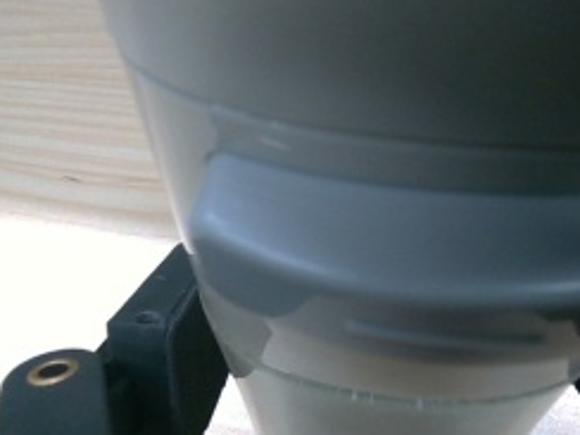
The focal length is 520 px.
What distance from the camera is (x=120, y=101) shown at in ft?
0.632

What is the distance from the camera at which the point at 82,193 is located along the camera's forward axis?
0.162m

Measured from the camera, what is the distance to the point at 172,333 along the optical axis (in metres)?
0.073

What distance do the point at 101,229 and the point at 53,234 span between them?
13 mm

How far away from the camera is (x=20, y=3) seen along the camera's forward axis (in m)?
0.253

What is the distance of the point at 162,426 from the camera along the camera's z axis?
0.075m

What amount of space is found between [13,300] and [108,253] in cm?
2.5

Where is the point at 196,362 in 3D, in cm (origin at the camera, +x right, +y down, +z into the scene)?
(-1.4, 2.2, 8.1)

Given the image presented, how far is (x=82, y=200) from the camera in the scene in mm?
160

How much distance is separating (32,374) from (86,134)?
5.08 inches

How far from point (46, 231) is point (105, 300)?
1.30 inches

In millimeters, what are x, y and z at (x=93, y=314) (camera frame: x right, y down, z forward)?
(-48, 24, 133)

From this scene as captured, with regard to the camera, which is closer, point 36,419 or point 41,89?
point 36,419

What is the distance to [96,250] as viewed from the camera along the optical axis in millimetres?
147

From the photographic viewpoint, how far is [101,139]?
0.179 m

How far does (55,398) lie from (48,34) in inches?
8.16

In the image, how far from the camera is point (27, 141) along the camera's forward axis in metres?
0.182

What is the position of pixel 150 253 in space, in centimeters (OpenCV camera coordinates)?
(-3.7, 1.0, 14.4)
